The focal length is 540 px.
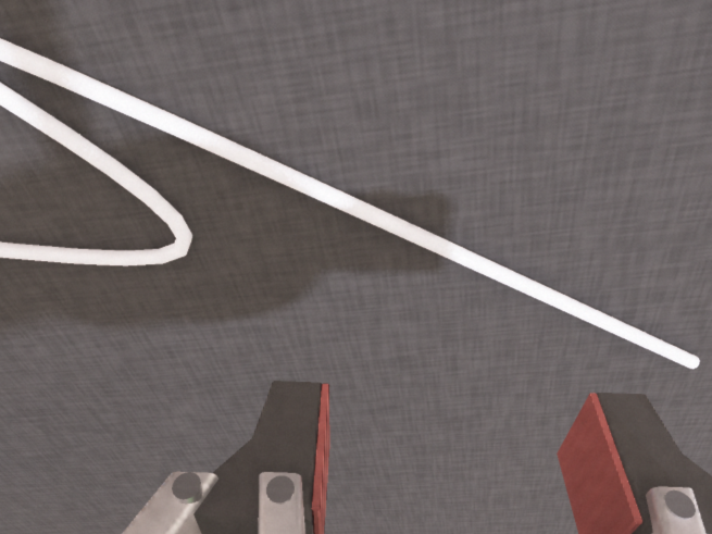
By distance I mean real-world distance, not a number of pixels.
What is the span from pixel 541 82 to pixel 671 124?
4.0 centimetres

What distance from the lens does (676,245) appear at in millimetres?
179

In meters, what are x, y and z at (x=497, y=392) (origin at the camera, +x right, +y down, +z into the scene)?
(0.061, 0.054, 0.234)

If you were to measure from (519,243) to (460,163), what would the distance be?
0.04 meters

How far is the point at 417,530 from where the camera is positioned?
329 millimetres

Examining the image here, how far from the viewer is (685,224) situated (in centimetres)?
17.3

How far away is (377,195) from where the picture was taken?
0.17 meters

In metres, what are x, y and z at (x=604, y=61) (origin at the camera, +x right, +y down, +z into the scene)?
(0.064, -0.053, 0.140)

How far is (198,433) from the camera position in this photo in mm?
262

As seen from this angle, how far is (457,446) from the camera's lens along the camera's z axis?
264 mm

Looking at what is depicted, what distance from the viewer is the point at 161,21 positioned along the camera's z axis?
5.33 inches

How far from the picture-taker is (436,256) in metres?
0.18

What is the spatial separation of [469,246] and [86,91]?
123mm

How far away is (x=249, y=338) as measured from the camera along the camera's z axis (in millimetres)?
215

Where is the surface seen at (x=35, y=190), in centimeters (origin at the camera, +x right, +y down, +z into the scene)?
(-10.2, -2.4, 17.0)

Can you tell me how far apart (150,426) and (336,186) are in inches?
6.54

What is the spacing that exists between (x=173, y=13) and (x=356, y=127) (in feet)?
0.18

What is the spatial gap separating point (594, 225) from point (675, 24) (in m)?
0.06
